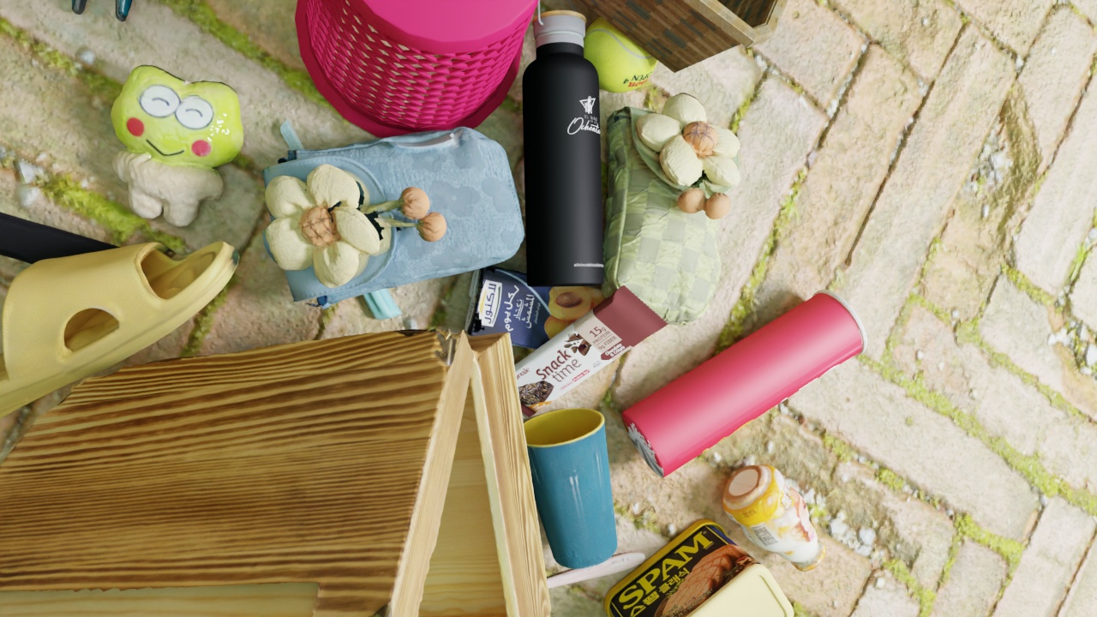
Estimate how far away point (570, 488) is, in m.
0.642
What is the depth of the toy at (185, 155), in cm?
59.2
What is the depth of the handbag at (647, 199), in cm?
64.5
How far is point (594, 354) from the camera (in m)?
0.645
